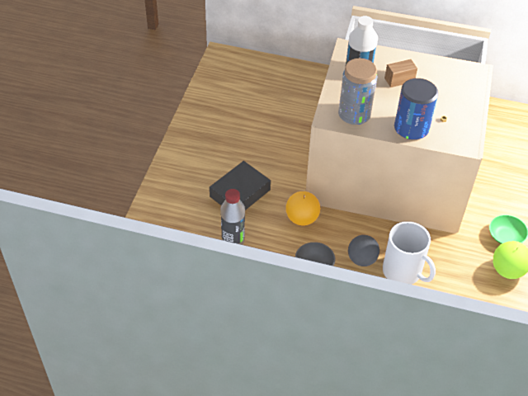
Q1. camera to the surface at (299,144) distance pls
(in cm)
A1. 207 cm

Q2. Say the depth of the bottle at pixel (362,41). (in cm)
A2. 177 cm

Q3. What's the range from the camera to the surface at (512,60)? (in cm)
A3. 210 cm

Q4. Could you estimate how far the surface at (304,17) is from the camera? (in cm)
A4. 217 cm

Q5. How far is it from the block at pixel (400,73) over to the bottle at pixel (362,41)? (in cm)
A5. 11 cm

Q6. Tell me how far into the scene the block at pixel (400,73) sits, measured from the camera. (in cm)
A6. 182 cm

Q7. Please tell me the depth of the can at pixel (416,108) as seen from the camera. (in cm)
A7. 167 cm

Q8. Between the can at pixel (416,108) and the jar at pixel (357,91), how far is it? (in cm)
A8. 12 cm

